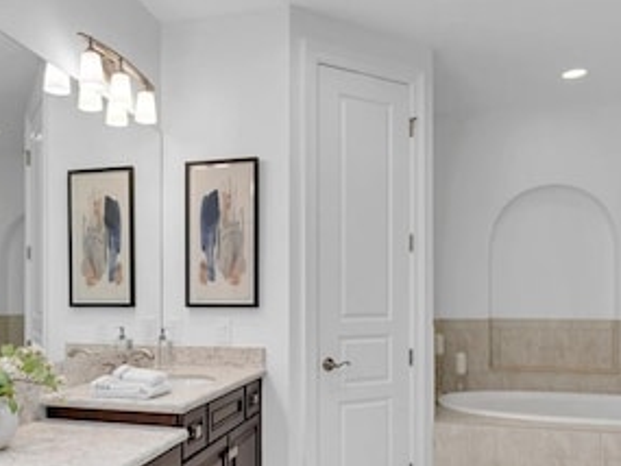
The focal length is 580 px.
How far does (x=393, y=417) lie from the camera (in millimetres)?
3107

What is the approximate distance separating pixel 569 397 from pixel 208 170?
10.0 ft

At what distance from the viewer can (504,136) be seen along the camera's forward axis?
183 inches

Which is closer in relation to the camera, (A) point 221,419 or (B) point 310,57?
(A) point 221,419

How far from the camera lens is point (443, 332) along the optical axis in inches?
178

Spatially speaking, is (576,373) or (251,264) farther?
(576,373)

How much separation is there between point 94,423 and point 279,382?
105 centimetres

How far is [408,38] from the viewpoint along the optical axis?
11.1ft

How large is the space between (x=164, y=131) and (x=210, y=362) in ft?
3.97

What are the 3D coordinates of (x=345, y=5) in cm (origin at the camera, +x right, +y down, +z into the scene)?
(16, -108, 301)

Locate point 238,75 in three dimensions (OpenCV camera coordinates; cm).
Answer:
(-37, -76, 301)

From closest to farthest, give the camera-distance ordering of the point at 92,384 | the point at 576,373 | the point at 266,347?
the point at 92,384
the point at 266,347
the point at 576,373

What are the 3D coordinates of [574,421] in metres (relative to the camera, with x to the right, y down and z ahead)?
(1.47, 1.08, 3.27)

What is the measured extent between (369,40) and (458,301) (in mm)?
2187

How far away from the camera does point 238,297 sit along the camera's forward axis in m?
2.84

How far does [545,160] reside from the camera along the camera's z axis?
4582 millimetres

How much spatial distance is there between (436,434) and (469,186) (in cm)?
210

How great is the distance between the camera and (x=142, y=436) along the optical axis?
1.71 meters

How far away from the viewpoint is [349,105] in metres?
3.15

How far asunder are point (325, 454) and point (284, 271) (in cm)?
95

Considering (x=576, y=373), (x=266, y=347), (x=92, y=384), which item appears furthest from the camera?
(x=576, y=373)

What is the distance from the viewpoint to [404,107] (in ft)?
11.0

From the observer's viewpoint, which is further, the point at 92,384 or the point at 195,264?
the point at 195,264
